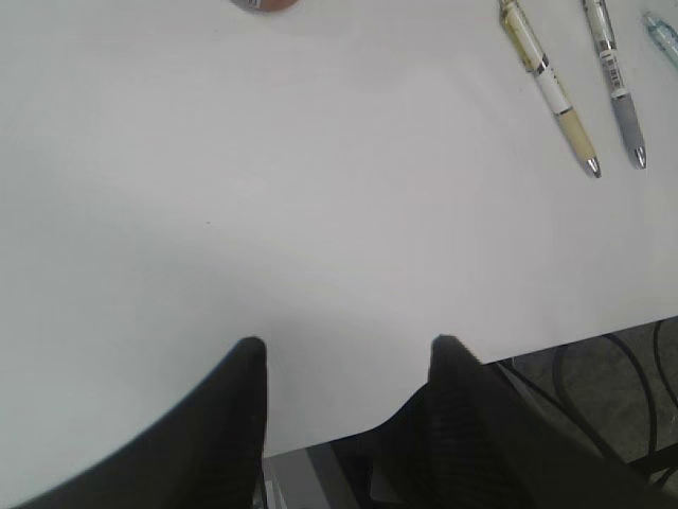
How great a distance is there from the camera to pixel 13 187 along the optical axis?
0.918 ft

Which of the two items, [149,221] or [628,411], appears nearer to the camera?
[149,221]

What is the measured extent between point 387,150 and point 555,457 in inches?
10.57

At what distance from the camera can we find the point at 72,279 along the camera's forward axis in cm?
28.8

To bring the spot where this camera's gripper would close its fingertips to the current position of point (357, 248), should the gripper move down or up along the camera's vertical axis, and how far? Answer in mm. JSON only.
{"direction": "up", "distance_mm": 25}

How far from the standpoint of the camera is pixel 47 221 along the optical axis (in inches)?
11.18

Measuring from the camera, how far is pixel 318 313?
320 mm

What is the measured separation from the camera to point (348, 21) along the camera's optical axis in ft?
1.042

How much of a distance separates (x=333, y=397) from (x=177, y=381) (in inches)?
3.69

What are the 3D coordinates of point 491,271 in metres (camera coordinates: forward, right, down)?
(0.346, 0.101, 0.022)

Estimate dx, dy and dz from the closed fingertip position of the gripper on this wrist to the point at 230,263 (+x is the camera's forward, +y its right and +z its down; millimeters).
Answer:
(186, -66, -17)

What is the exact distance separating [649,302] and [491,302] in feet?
0.408

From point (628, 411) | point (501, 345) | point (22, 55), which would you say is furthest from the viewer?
point (628, 411)

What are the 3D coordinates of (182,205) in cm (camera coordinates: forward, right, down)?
(30.0, -9.0, -1.9)

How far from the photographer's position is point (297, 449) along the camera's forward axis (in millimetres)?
320

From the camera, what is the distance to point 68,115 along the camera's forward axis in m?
0.285

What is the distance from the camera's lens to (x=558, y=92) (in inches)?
13.57

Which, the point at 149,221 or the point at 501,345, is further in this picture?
the point at 501,345

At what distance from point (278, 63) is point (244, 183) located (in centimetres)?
7.4

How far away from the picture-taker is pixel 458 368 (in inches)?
3.93

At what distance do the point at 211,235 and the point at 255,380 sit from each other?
0.209 m

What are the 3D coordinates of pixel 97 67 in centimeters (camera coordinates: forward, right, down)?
(28.7, -13.2, -9.3)

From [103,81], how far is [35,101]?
0.036 metres

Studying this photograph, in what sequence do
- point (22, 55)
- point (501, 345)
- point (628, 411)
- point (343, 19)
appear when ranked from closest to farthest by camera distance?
point (22, 55)
point (343, 19)
point (501, 345)
point (628, 411)

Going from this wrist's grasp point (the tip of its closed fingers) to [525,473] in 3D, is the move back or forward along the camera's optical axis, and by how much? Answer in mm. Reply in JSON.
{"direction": "back", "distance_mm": 53}

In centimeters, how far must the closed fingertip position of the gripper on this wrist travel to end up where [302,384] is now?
20.9

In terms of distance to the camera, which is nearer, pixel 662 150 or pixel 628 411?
pixel 662 150
